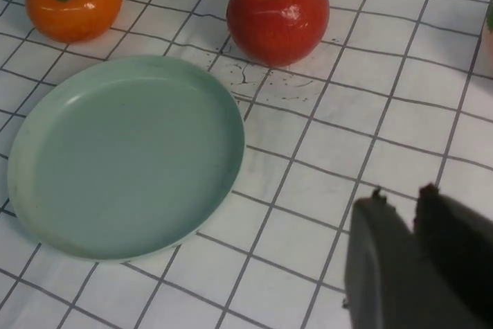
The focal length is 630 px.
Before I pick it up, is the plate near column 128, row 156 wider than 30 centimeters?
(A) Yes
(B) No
B
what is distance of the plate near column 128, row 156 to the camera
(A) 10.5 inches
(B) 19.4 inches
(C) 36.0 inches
B
